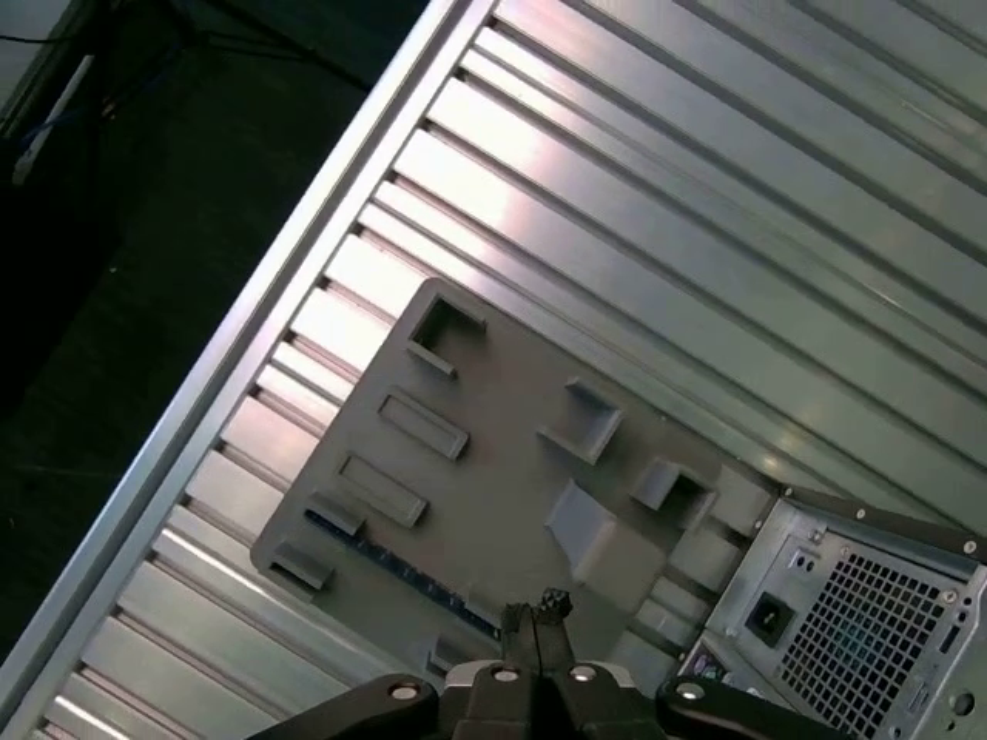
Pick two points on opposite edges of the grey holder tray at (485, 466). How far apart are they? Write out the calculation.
Physical span: about 16.5 cm
Opposite edges: (434, 599), (584, 364)
Span in pixels = sqrt((584 - 434)^2 + (599 - 364)^2) = 279 px
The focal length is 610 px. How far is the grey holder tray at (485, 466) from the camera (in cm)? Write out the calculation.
Distance = focal length * physical span / span in pixels = 610 * 16.5 / 279 = 36.1 cm
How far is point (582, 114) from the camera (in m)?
0.388
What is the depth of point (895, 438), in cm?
38.4
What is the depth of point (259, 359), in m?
0.378
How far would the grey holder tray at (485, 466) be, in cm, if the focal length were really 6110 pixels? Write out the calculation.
Distance = focal length * physical span / span in pixels = 6110 * 16.5 / 279 = 361.3 cm
